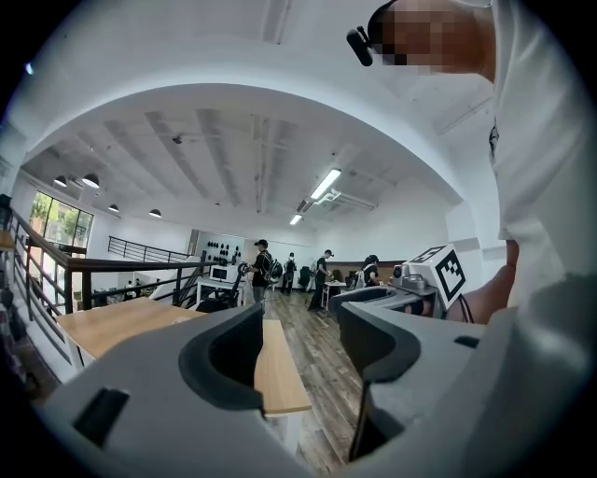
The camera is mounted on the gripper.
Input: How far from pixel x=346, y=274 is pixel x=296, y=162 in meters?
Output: 3.47
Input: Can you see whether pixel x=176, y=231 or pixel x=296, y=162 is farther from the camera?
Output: pixel x=176, y=231
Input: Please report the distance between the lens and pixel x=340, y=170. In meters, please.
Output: 2.33
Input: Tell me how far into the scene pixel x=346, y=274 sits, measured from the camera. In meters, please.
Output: 4.20
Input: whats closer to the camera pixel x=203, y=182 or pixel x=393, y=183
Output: pixel x=393, y=183
